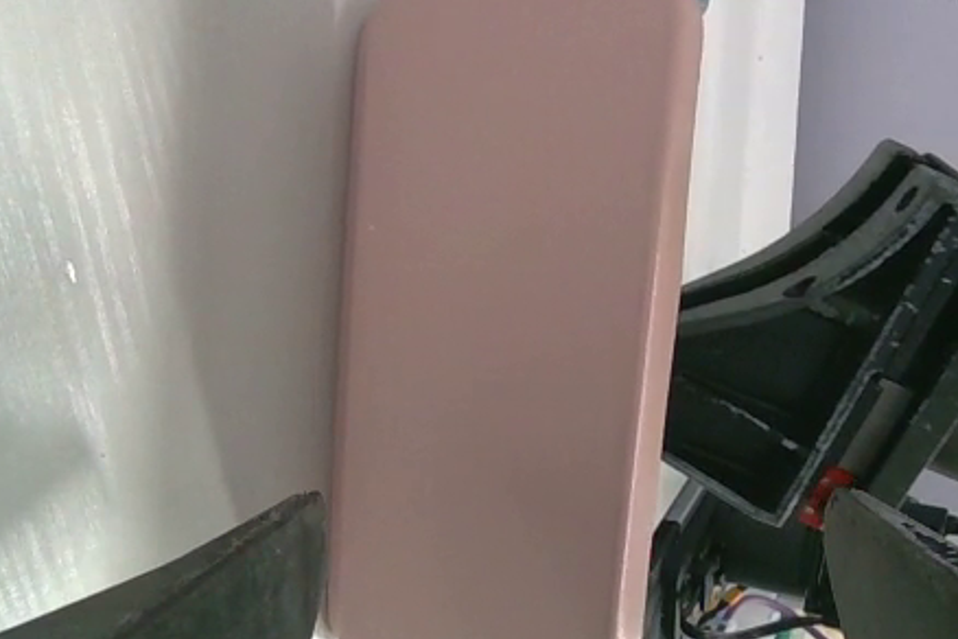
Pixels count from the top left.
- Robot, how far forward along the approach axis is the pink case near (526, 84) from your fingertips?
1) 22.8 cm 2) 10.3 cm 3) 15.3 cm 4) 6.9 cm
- 4
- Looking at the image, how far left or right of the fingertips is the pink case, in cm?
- 0.8 cm to the left
